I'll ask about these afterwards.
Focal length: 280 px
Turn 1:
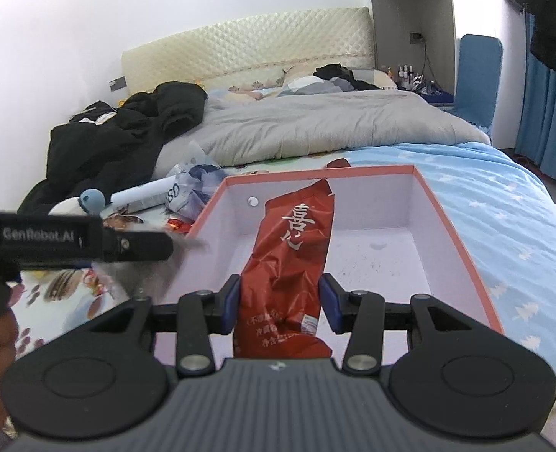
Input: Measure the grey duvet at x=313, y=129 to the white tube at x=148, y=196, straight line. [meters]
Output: Roughly 0.464 meters.
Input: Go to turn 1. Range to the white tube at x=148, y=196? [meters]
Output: Roughly 0.624 meters.
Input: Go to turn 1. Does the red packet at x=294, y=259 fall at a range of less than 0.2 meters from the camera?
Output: Yep.
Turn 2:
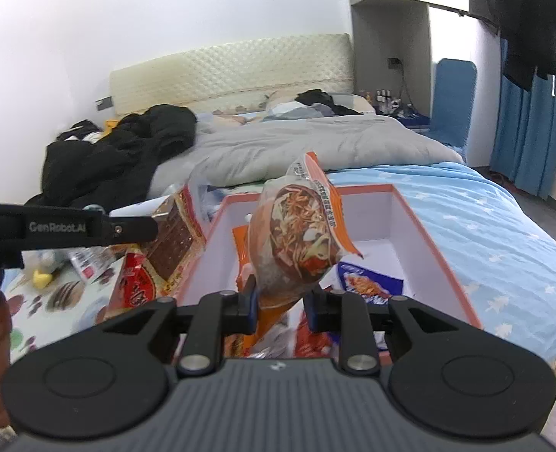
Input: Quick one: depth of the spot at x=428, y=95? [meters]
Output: Roughly 1.580 meters.
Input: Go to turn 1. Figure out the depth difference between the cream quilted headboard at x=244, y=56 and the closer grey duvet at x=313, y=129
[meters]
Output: Roughly 0.931 meters.
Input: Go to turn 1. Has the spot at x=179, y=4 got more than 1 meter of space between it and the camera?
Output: Yep.
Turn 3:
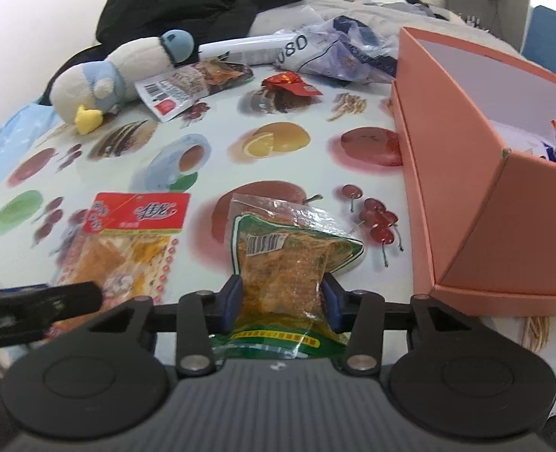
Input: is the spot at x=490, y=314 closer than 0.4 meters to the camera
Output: Yep.
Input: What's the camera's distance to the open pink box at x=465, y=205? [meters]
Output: Roughly 0.109 meters.
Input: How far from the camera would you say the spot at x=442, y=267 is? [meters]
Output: Roughly 0.131 meters.
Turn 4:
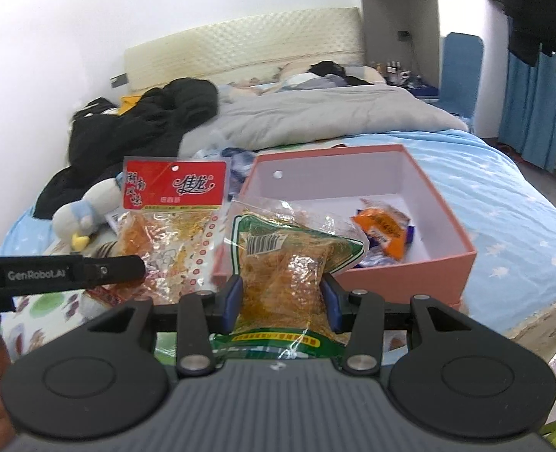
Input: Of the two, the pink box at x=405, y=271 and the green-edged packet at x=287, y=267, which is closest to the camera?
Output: The green-edged packet.
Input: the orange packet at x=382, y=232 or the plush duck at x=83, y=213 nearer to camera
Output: The orange packet.
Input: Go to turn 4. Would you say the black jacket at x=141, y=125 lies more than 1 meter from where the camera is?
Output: Nope.
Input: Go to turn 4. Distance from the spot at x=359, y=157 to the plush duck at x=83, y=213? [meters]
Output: Roughly 0.645 meters.
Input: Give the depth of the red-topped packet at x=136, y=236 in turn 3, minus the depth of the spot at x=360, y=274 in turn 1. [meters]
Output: -0.174 meters.
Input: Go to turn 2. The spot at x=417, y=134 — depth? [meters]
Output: Roughly 0.918 meters.
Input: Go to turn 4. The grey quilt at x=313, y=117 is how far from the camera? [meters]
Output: Roughly 0.877 meters.
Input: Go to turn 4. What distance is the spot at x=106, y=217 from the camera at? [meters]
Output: Roughly 0.623 meters.
